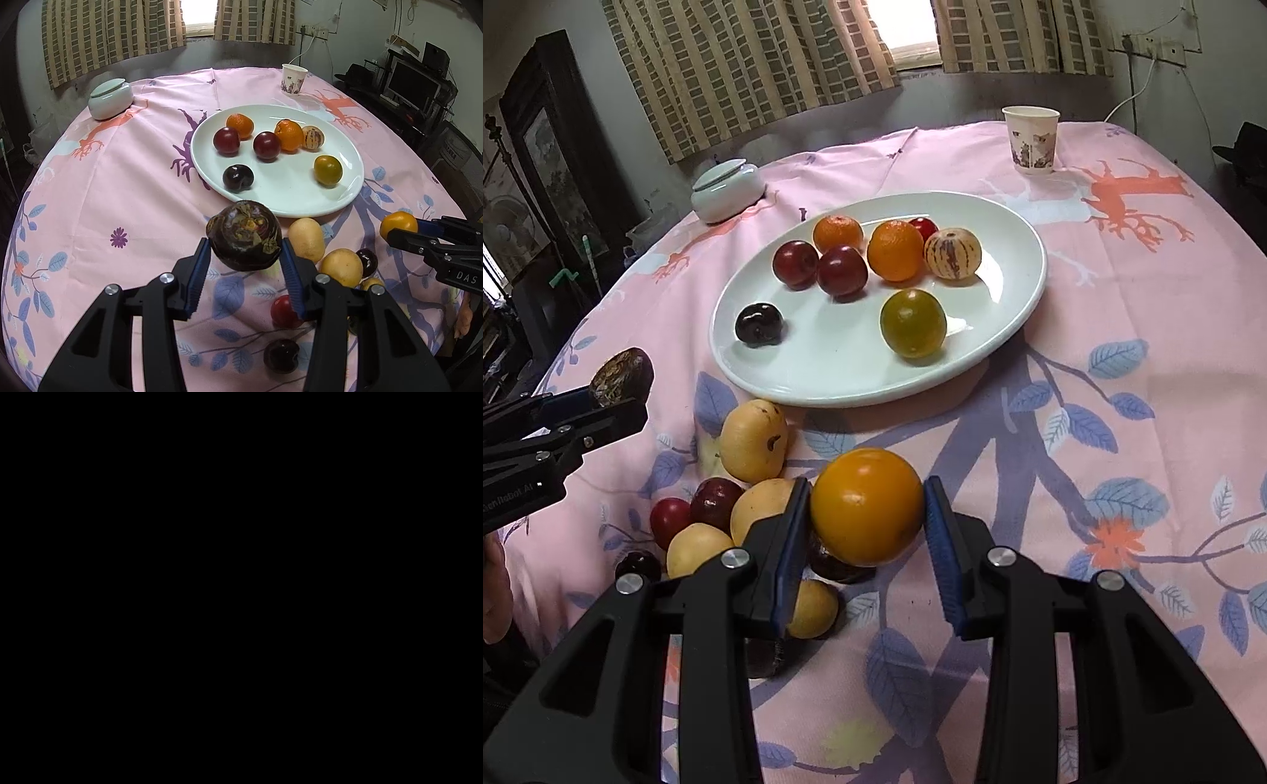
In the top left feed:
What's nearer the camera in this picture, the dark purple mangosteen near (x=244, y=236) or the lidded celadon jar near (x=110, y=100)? the dark purple mangosteen
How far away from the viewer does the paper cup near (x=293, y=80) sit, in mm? approximately 424 millimeters
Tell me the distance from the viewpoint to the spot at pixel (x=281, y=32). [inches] approximately 29.5 inches
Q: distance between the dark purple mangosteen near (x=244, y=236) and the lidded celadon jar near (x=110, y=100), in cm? approximately 49.5 centimeters
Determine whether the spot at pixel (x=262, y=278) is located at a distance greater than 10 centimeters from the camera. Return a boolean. true
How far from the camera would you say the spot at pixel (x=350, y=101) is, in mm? approximately 454 millimeters
